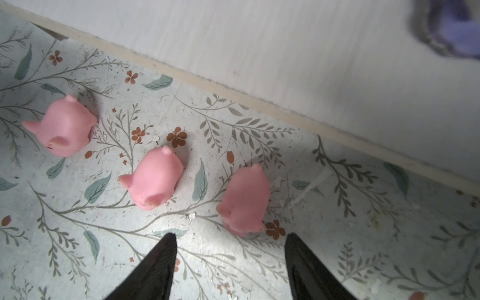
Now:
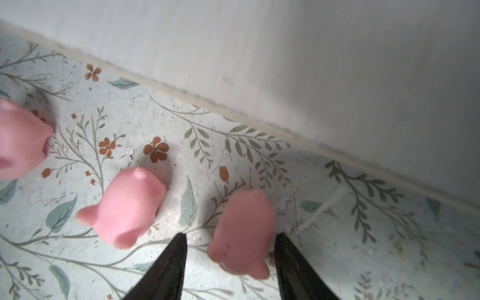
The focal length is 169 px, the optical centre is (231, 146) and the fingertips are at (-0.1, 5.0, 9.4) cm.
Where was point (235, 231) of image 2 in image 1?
[238, 196]
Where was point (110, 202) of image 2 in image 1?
[143, 170]
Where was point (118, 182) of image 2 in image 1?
[149, 155]
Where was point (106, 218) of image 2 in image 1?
[139, 182]
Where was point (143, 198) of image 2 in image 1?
[168, 168]
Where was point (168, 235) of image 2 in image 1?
[183, 207]
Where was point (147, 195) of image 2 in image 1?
[171, 166]
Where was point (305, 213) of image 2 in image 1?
[296, 190]
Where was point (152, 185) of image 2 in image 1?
[175, 160]
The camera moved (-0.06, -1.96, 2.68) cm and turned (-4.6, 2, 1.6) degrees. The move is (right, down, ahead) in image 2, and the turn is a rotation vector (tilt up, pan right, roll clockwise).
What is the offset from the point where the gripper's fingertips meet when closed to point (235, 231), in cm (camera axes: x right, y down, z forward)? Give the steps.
Match in image 1: (238, 196)
Lens distortion: small
Without the rotation = (238, 196) rotated by (4.6, -2, -1.6) degrees = (233, 181)
Shift in y = 181 - 231 = -50 px
Pixels from centre = 181 - 146 = 35 px
Depth = (focal length * move down - pixels from centre * move ahead) / shift = (169 * (-1.96) - 35 * 2.68) / (-50) = (-331.24 - 93.8) / (-50) = -425.04 / (-50) = 8.5 cm
Right of the camera ~ 0.2 cm
Down from the camera ~ 4.0 cm
From the fingertips = (right, down, depth) - fingertips = (0.2, 4.0, 8.5) - (-0.1, 5.0, 9.4) = (0.3, -1.0, -0.9) cm
Between the fingers? maybe
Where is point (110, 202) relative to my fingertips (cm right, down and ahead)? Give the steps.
Match in image 1: (143, 170)
Lens distortion: small
Without the rotation = (143, 170) rotated by (4.6, -2, -1.6) degrees = (137, 159)
Shift in y = 159 - 202 = -43 px
Pixels from centre = 159 - 146 = 13 px
Depth = (focal length * move down - pixels from centre * move ahead) / shift = (169 * (-1.96) - 13 * 2.68) / (-43) = (-331.24 - 34.84) / (-43) = -366.08 / (-43) = 8.5 cm
Right of the camera = (x - centre x) * depth / focal length = (110 - 231) * 8.5 / 169 = -6.1 cm
Down from the camera = (y - centre y) * depth / focal length = (202 - 146) * 8.5 / 169 = 2.8 cm
From the fingertips = (right, down, depth) - fingertips = (-6.1, 2.8, 8.5) - (-0.1, 5.0, 9.4) = (-6.0, -2.2, -0.9) cm
Between the fingers? no
